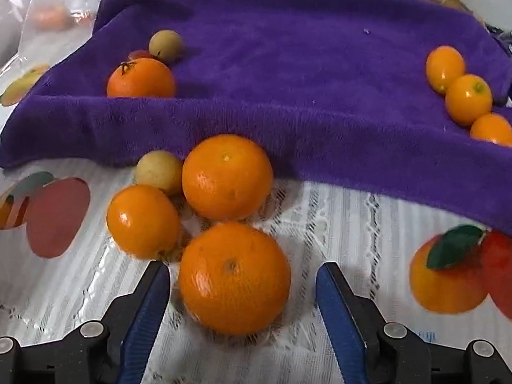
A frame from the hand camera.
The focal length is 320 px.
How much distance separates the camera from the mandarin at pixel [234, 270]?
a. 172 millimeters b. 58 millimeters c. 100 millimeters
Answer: c. 100 millimeters
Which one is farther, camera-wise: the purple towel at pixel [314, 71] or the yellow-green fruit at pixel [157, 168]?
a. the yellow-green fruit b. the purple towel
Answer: b. the purple towel
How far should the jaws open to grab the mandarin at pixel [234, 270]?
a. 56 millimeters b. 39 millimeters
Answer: b. 39 millimeters
